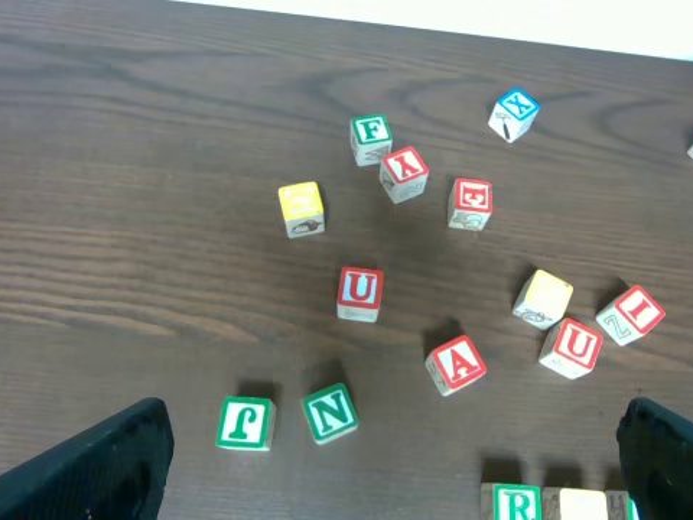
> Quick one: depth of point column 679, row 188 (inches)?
16.2 inches
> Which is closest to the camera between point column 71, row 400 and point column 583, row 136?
point column 71, row 400
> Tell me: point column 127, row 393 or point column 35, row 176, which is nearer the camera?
point column 127, row 393
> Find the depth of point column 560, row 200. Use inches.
15.9 inches
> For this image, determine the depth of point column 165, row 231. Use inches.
15.3 inches
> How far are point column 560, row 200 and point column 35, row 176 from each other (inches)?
17.6 inches
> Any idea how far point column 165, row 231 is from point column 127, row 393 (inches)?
4.9 inches
